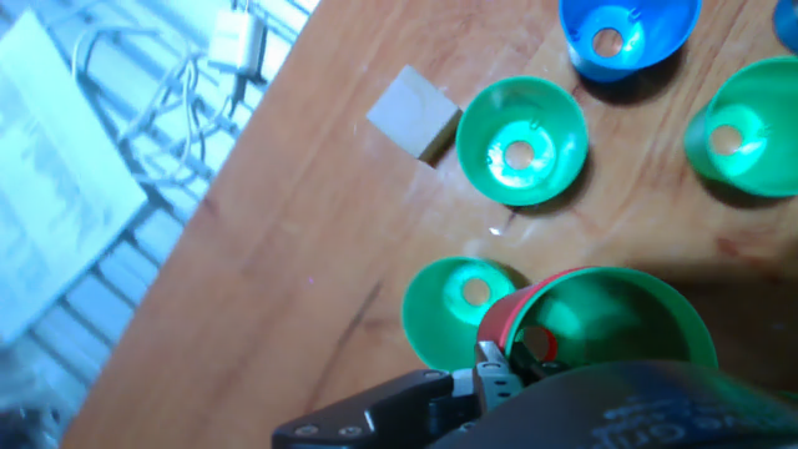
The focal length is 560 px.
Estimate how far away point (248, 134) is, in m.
0.473
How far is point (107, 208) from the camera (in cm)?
49.0
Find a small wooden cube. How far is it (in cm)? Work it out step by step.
Pixel: (414, 114)
Edge pixels: (394, 142), (438, 90)
Apparent span = sqrt((438 - 394)^2 + (142 - 90)^2) = 68 px
Physical span ≈ 4.7 cm
Depth = focal length * physical span / apparent span = 560 * 4.7 / 68 = 38.7 cm
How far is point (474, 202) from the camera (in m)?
0.436
